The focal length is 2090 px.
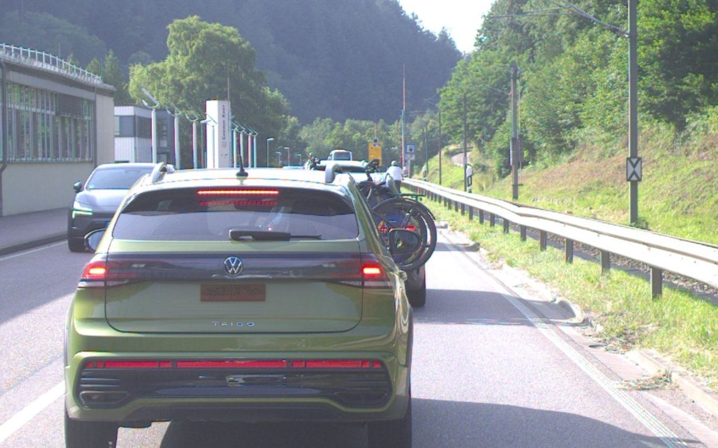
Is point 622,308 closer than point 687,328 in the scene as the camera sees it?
No

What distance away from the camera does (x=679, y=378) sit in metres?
14.8

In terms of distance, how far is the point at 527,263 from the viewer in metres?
30.9

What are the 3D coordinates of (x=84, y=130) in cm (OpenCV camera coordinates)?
(-889, -299, 6771)

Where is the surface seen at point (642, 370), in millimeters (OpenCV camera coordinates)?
(2153, 1105, 15887)

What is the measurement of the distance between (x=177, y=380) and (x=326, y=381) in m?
0.66

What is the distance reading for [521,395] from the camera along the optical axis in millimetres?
13876

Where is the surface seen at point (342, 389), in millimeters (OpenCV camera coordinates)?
(-74, 734, 9329)

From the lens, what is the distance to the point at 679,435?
1196 cm

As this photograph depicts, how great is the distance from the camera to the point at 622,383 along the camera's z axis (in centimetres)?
1469

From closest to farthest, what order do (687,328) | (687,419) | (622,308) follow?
(687,419), (687,328), (622,308)

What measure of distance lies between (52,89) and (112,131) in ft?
43.6

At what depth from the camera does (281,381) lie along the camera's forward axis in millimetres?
9329

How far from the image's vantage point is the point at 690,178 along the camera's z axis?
7904 centimetres

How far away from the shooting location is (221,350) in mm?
9513

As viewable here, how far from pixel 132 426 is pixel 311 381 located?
0.82 m

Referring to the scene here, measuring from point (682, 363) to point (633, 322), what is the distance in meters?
3.60

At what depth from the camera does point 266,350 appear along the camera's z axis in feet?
31.1

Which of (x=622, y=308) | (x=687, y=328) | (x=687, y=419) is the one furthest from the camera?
(x=622, y=308)

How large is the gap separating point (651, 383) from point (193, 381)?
19.8 feet

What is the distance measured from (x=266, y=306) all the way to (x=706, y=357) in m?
6.56
